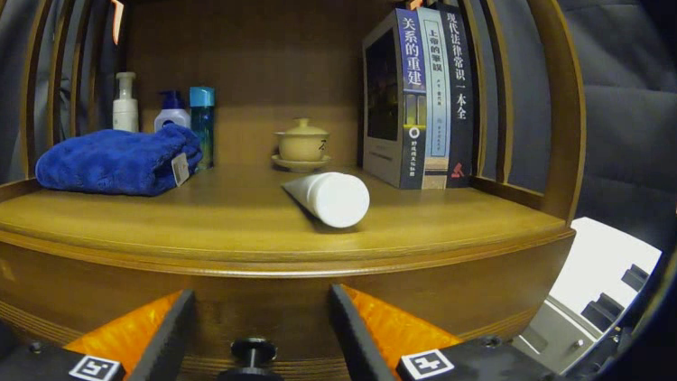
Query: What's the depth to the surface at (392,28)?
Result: approximately 31.1 cm
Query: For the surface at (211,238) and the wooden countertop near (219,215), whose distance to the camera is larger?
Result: the wooden countertop near (219,215)
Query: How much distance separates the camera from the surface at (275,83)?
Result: approximately 46.8 cm
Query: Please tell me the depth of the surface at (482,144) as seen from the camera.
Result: approximately 34.3 cm
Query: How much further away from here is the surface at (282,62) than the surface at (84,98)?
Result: approximately 16.6 cm
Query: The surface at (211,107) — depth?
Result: approximately 41.3 cm
